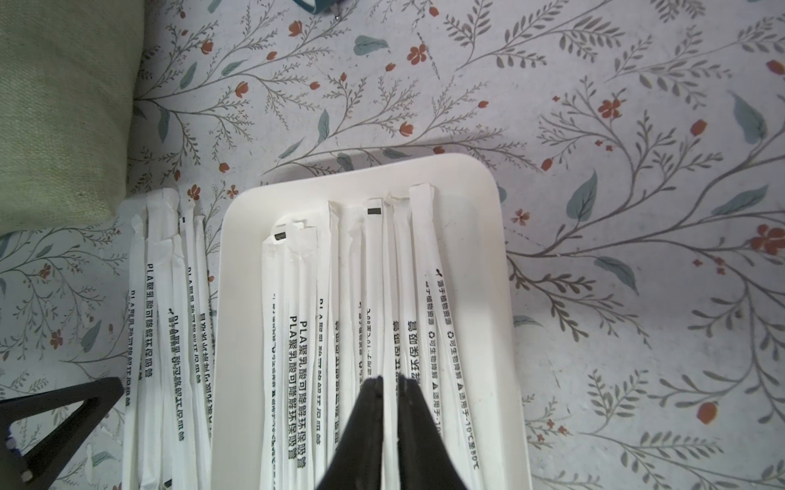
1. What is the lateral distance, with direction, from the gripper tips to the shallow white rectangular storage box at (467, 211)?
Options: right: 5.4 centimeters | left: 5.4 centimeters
right: 5.4 centimeters
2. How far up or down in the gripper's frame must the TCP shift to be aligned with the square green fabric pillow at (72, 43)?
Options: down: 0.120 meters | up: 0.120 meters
up: 0.120 meters
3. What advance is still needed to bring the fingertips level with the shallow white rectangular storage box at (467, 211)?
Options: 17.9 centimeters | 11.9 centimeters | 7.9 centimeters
11.9 centimeters
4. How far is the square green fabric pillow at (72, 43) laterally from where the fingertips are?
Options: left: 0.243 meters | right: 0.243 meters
left: 0.243 meters
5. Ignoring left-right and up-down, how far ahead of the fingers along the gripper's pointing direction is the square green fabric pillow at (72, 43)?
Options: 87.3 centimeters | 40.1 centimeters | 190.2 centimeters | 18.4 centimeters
18.4 centimeters
